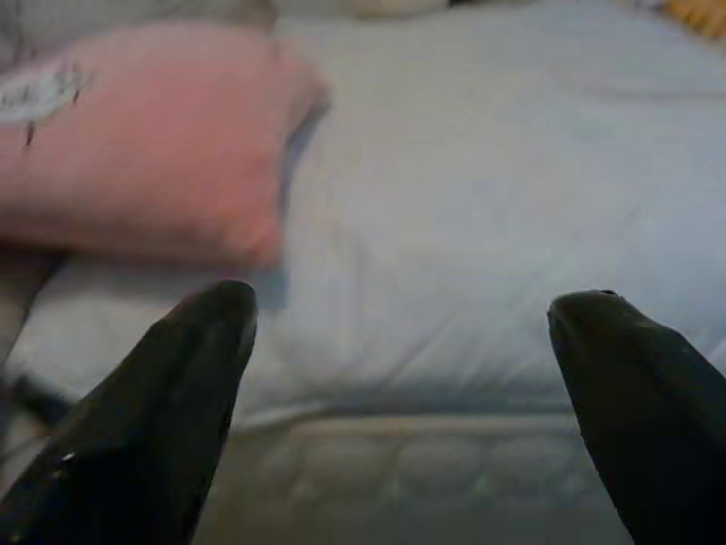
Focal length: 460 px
> In three-dimensional space, how far apart are pixel [531, 229] and pixel [53, 349]?
A) 0.390 m
B) 0.743 m
C) 1.416 m
D) 0.205 m
A
> What's the camera's distance to pixel [269, 405]?
A) 0.193 m
B) 0.356 m
C) 0.659 m
B
> What's the distance from my viewpoint to pixel [53, 349]?
A) 0.678 m
B) 0.347 m
B
> How far back from the lens is pixel [668, 193]?
A) 0.267 m
B) 0.629 m
C) 0.410 m
D) 0.967 m
C
> is pixel [405, 157] further away than 0.3 m from cam
A) No
B) Yes
B
> Distance of pixel [531, 229] from the lens?
A) 0.782 m
B) 0.388 m
C) 1.575 m
B
